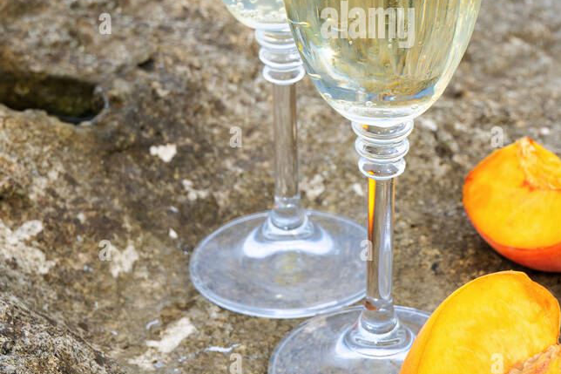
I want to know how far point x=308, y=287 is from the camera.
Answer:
It's about 53.5 cm away.
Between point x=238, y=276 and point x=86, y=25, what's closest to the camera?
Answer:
Point x=238, y=276 is nearer the lens.
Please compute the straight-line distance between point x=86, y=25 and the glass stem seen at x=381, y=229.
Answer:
I get 18.5 cm.
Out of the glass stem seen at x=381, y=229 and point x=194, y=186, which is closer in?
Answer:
The glass stem seen at x=381, y=229 is closer to the camera.
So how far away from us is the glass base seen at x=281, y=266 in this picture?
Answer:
I'd estimate 54.1 cm.
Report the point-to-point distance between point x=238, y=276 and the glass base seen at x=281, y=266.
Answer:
Around 1.7 cm, point to point.
